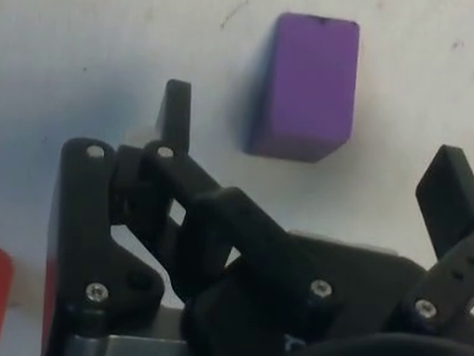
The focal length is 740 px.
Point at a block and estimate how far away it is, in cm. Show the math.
Pixel: (303, 121)
Edges: (296, 159), (317, 17)
Size in the image = sqrt((317 - 296)^2 + (159 - 17)^2) = 144 px
Real size: about 5.3 cm
Depth = focal length * real size / size in the image = 740 * 5.3 / 144 = 27.2 cm
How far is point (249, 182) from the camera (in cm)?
30.1
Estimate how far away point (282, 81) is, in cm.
25.4
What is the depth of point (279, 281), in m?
0.141
